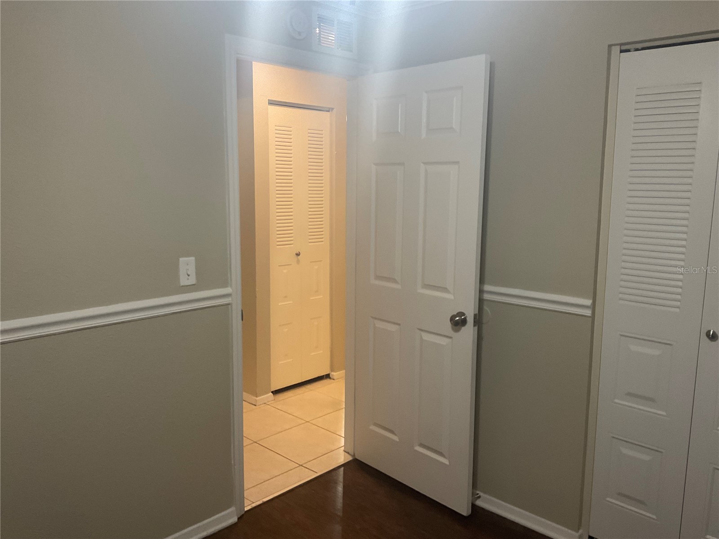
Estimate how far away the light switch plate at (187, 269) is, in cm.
245.3
